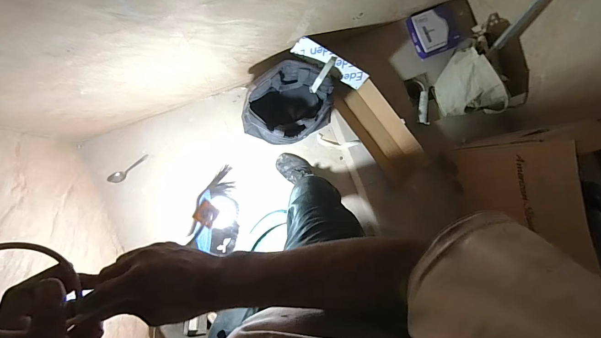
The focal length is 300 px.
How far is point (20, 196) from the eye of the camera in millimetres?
792

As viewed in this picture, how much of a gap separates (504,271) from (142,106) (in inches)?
48.62

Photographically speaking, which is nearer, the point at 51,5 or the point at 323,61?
the point at 51,5

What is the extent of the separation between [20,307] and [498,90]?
4.666 feet

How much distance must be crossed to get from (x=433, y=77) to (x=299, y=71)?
2.067ft

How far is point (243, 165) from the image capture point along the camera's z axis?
1.275 m

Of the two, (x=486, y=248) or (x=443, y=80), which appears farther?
(x=443, y=80)

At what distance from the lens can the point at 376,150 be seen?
126.9 centimetres

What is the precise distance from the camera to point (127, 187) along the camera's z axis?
3.918 ft

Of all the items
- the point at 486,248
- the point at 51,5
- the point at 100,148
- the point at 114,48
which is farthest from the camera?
the point at 100,148

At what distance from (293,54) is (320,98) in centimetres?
19.5

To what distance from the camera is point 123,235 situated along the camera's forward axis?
116.6cm

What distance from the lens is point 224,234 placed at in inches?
47.74

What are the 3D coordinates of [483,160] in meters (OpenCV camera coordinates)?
(0.642, -0.031, 1.059)

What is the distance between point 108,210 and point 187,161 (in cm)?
34.6

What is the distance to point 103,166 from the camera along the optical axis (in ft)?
3.816

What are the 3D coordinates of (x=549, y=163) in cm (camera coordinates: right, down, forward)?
(68.4, -1.6, 82.9)

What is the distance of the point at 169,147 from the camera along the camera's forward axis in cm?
124.1

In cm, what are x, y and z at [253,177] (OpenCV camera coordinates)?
(-20.2, 3.6, 130.1)

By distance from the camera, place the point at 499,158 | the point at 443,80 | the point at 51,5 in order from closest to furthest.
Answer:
1. the point at 51,5
2. the point at 499,158
3. the point at 443,80

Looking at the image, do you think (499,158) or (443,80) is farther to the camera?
(443,80)

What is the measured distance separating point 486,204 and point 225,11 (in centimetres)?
105.6

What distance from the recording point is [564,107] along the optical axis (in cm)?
114.8
